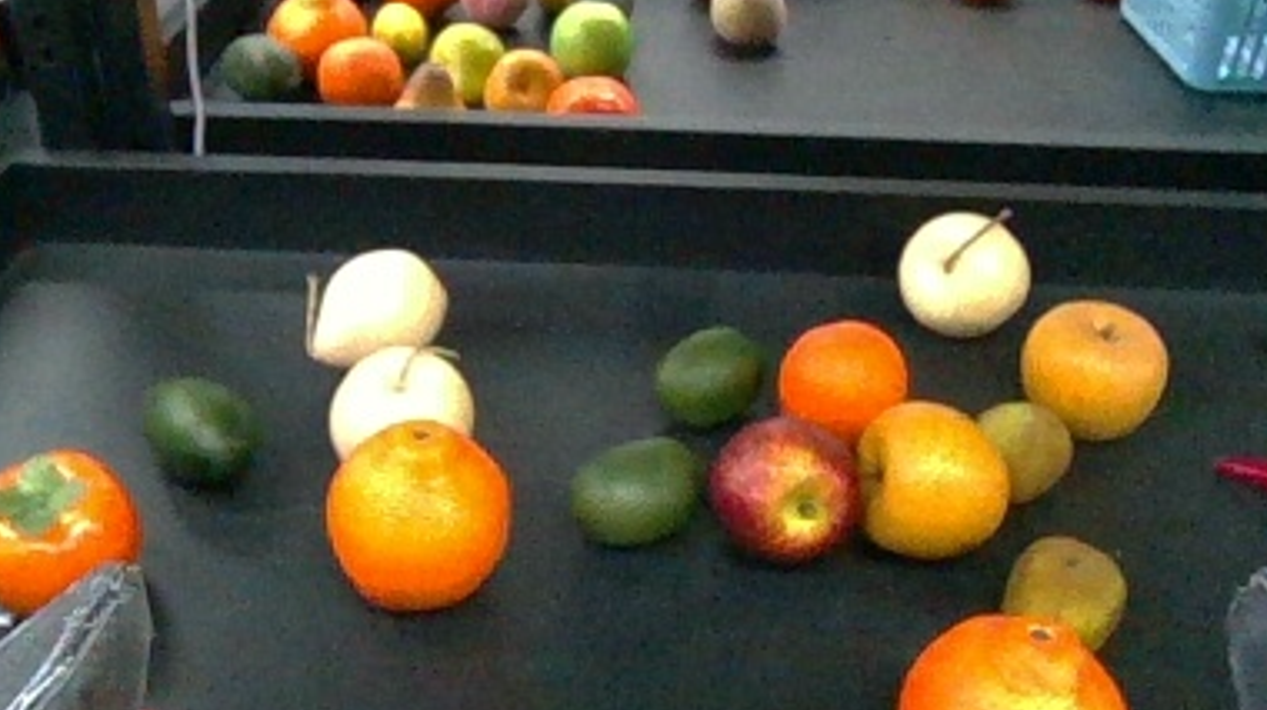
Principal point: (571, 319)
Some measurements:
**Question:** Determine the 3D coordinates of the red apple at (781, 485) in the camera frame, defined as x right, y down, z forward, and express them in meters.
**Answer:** (0.113, 0.088, 0.711)

